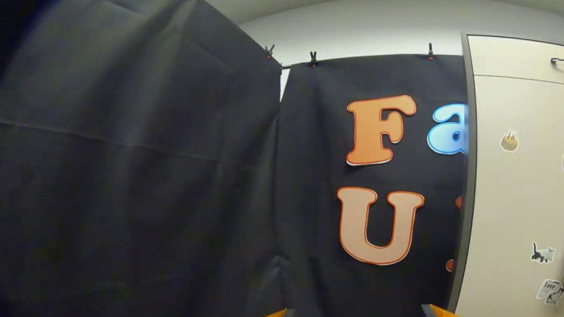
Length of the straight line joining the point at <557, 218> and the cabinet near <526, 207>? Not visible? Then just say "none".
Approx. 2.8 in
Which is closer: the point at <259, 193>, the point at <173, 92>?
The point at <173, 92>
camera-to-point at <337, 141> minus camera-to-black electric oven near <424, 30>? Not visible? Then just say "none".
none
